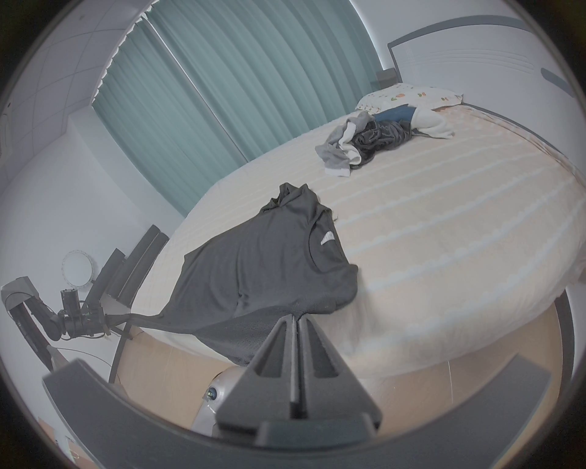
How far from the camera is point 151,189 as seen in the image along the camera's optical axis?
6.323 feet

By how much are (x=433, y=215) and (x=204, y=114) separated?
6.760 ft

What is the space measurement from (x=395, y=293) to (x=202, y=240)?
2.370ft

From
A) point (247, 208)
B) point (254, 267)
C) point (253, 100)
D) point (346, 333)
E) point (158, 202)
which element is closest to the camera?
point (346, 333)

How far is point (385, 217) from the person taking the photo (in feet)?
0.921

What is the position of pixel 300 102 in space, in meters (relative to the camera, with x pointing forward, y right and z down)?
(1.253, 0.078, -1.262)

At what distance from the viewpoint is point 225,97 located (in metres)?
1.204

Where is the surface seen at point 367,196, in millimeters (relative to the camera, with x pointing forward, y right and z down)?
(344, 176, -89)

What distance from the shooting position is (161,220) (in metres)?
2.061

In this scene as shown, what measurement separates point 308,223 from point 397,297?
9.32 inches

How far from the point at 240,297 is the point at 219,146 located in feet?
6.113

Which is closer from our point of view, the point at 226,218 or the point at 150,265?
the point at 226,218

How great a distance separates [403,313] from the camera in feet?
0.544

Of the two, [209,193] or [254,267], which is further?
[209,193]

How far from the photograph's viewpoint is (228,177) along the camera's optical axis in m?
1.420

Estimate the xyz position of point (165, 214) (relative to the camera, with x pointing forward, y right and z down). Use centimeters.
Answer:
(212.4, -205.3, -32.4)

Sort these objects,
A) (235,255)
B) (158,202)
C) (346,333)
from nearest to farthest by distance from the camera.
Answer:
1. (346,333)
2. (235,255)
3. (158,202)

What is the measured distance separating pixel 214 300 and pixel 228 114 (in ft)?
5.836

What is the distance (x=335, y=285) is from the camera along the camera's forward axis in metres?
0.231

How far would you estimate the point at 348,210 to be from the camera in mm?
344

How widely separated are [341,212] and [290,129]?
4.927 feet

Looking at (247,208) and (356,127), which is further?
(247,208)

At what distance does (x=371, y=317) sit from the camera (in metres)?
0.184
